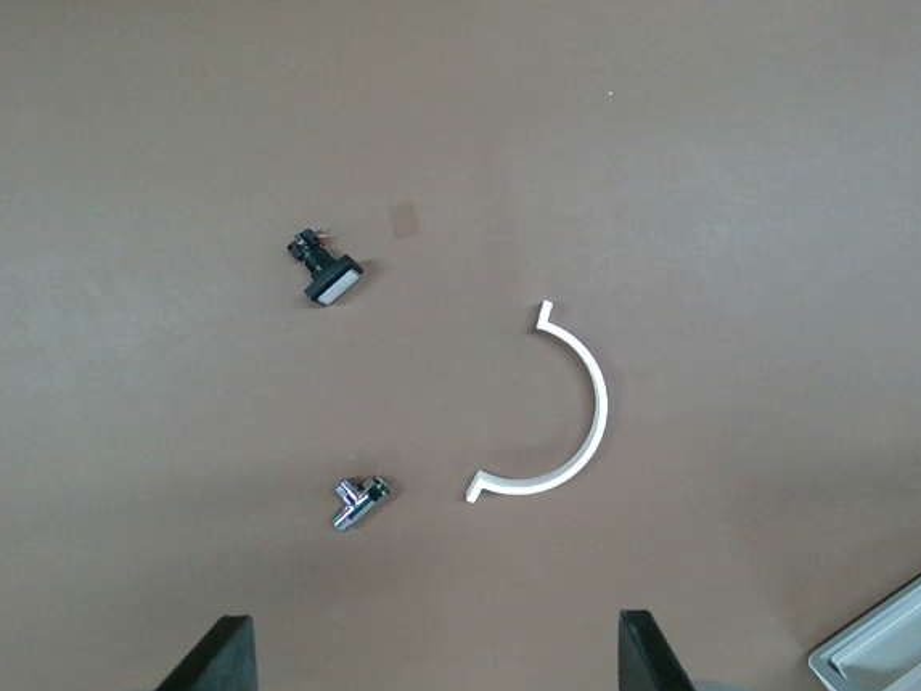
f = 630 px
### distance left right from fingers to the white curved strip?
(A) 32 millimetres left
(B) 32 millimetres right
B

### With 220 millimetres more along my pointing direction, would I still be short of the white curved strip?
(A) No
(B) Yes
B

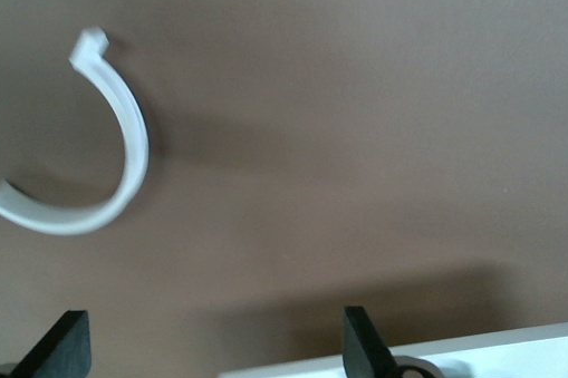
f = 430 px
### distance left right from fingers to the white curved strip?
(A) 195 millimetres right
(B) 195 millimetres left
B

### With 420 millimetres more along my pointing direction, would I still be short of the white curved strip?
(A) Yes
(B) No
B

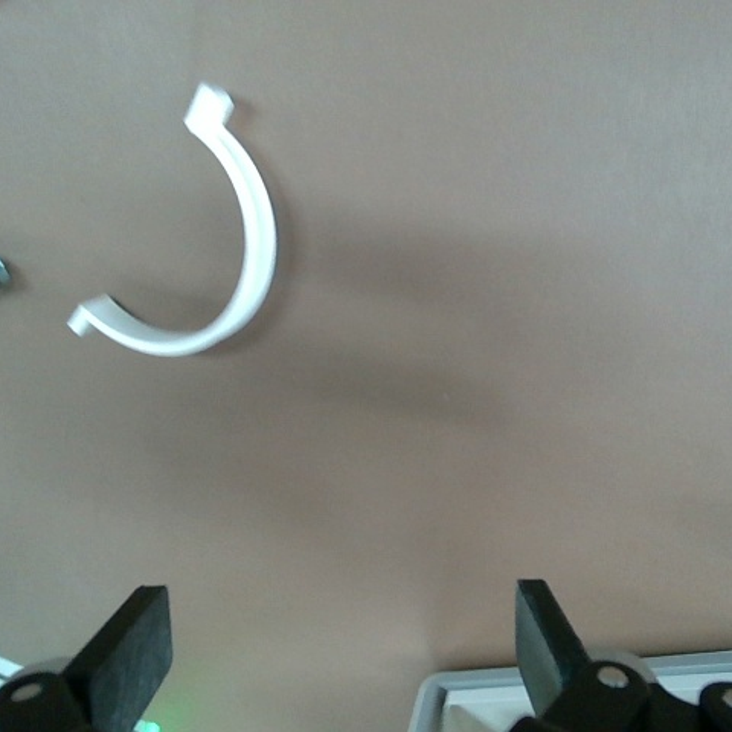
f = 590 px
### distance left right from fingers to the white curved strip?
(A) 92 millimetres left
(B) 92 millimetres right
A

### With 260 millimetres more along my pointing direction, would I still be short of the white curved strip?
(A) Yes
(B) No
B

